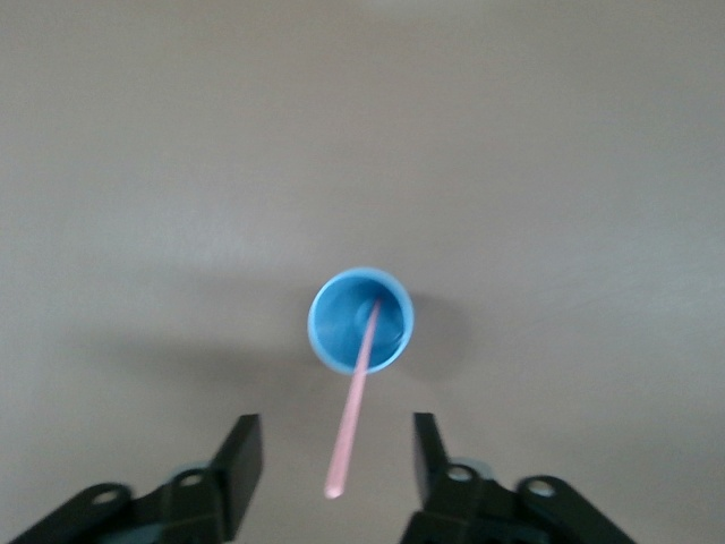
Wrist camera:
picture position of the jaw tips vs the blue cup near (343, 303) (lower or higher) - lower
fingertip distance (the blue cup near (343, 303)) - 9.4 inches
